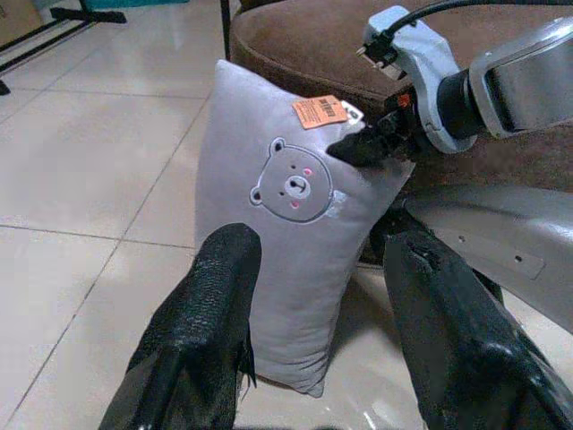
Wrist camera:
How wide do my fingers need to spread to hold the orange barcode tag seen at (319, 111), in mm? 48 mm
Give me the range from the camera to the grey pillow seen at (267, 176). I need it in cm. 39.4 cm
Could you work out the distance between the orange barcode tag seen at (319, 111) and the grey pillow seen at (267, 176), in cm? 8.7 cm
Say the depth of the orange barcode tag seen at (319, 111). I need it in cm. 38.4 cm
